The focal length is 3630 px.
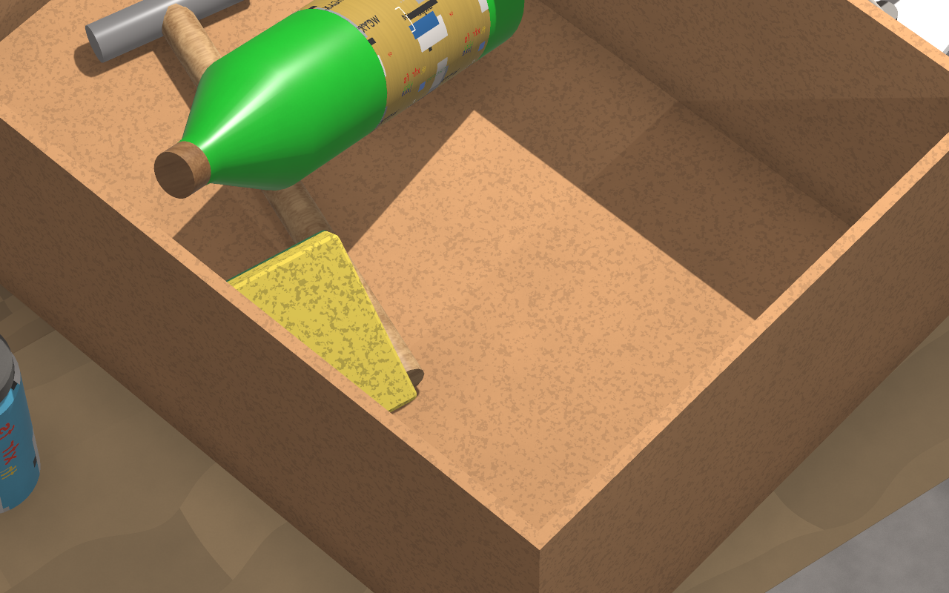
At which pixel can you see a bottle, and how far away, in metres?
(324,86), 2.176 metres

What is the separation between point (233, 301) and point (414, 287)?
27.8 cm

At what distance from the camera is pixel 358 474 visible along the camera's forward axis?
6.744 feet

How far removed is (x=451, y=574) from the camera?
2.055 meters

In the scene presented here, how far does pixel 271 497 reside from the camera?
7.177 ft

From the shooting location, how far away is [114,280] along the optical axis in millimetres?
2133

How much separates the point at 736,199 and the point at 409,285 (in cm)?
21.7

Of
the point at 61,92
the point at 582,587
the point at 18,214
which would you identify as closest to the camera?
the point at 582,587

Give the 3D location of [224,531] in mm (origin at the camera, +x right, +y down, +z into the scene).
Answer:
(-151, 142, 2193)

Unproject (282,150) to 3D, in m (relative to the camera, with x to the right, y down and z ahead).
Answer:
(-0.114, -0.087, 2.160)

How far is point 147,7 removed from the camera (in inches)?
93.16

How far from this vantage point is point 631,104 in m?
2.354

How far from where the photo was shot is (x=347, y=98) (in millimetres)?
2190

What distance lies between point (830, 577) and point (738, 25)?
990 millimetres

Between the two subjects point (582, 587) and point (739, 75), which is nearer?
point (582, 587)

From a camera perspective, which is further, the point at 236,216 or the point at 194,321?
the point at 236,216

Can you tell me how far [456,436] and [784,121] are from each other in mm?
288

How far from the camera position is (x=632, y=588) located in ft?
6.895
